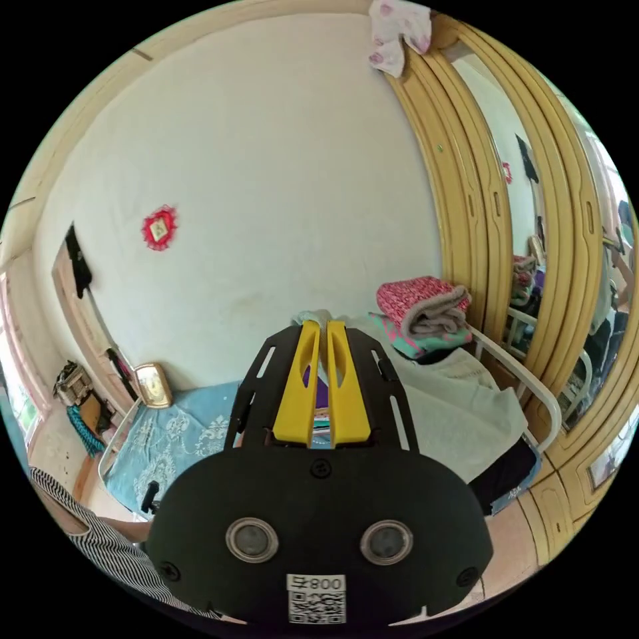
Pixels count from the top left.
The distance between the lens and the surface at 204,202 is 27.8 in.
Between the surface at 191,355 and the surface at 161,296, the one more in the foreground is the surface at 161,296.
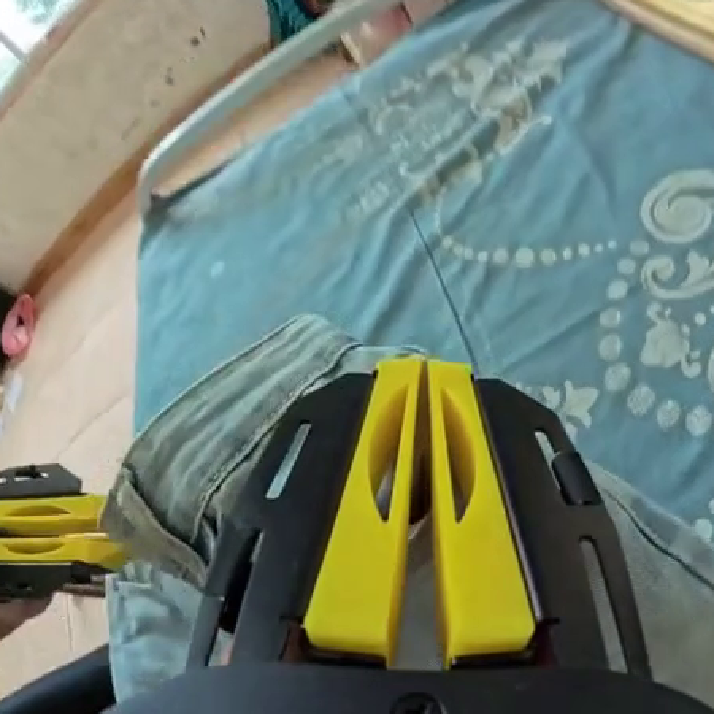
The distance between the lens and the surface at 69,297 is 96.1 in.
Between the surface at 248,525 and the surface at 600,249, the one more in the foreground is the surface at 248,525.
